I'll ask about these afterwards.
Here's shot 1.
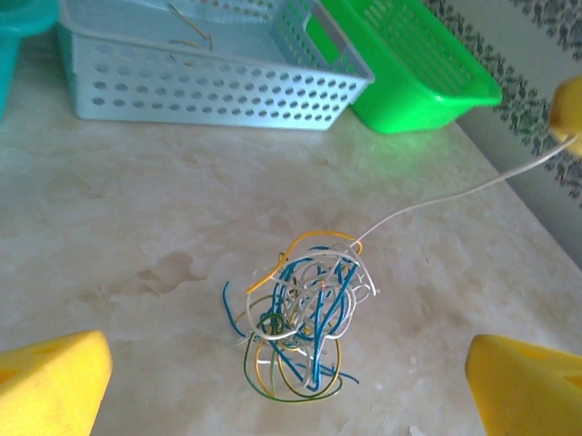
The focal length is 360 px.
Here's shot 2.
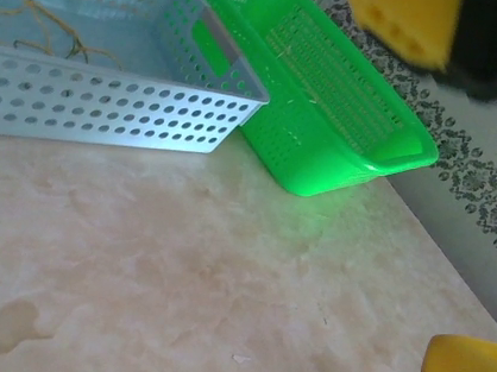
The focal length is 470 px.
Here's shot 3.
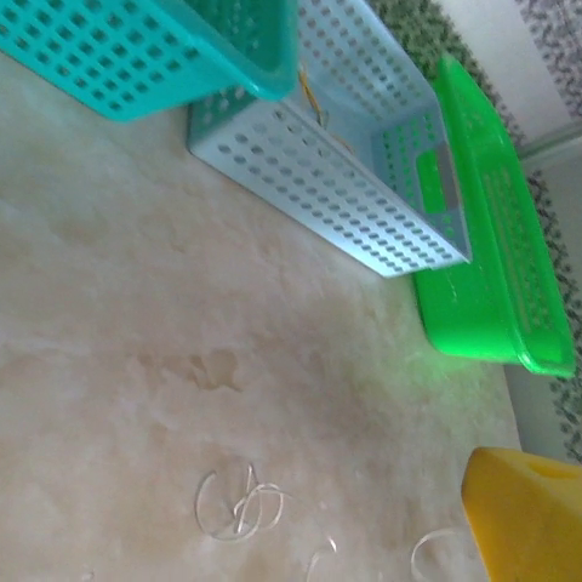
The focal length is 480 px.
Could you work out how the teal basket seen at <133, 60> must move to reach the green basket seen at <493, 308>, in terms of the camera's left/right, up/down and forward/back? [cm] 30.0 centimeters to the right, then 12.3 centimeters down, then 22.7 centimeters forward.
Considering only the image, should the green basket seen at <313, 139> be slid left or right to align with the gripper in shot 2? Left.
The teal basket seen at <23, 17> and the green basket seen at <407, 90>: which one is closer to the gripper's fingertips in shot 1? The teal basket.
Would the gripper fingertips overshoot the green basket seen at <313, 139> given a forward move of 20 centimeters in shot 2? No.
